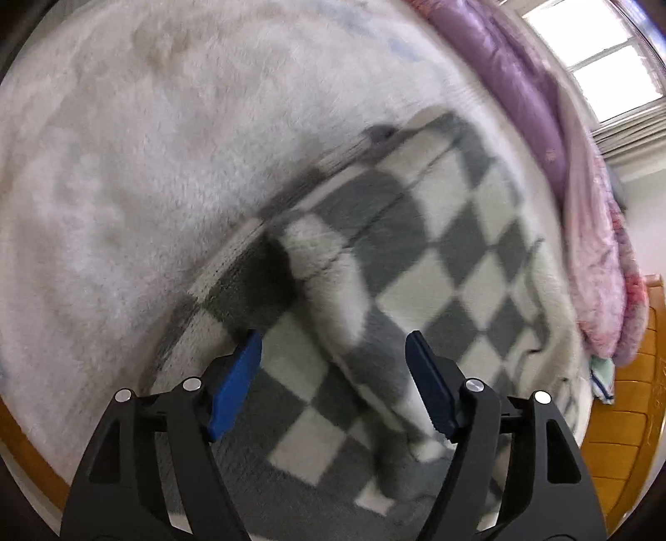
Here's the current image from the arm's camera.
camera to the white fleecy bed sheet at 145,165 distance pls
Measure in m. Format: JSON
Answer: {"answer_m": 0.121}
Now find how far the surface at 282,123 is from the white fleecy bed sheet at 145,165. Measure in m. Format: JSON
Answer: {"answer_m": 0.101}
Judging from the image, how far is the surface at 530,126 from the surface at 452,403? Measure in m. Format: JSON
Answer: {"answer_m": 0.642}
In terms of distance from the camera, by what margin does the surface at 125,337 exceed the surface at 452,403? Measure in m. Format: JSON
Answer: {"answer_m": 0.036}
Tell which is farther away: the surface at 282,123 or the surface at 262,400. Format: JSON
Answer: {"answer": "surface at 282,123"}
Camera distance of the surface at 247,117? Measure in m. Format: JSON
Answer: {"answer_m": 0.153}
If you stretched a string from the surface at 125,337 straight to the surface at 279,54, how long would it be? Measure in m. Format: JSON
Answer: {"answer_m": 0.254}
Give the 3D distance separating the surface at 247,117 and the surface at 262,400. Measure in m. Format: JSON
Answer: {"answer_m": 0.187}
